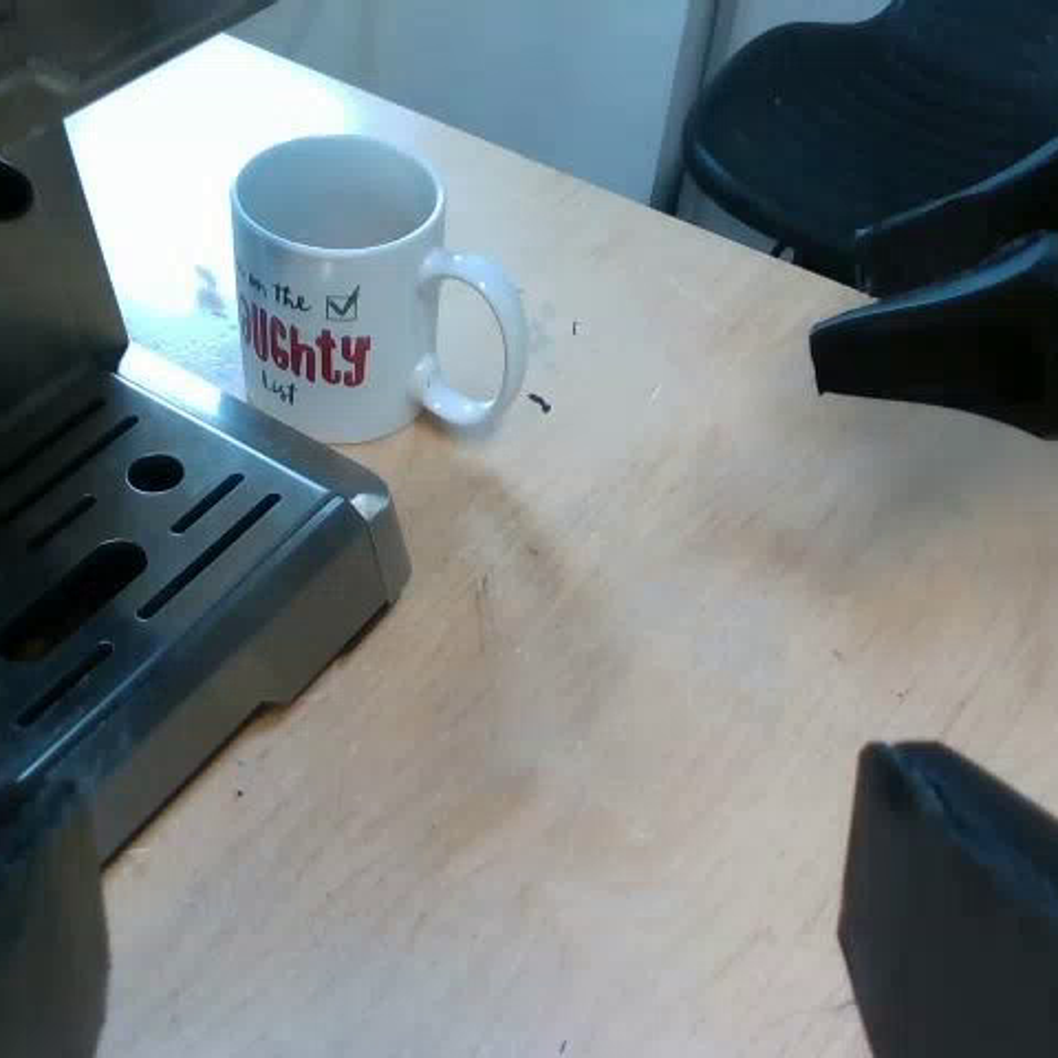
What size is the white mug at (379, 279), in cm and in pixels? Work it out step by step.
Physical size ≈ 11.5 cm
Edge pixels: (367, 137), (392, 431)
Size in pixels = √((392 − 367)² + (431 − 137)²) = 295 px
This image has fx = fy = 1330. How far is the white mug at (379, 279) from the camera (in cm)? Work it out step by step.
Depth = focal length × physical size / size in pixels = 1330 × 11.5 / 295 = 51.8 cm
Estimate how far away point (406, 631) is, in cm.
47.9
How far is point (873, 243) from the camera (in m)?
0.471
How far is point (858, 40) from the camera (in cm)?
119.6
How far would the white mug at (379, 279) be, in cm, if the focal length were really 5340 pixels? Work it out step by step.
Depth = focal length × physical size / size in pixels = 5340 × 11.5 / 295 = 208.2 cm
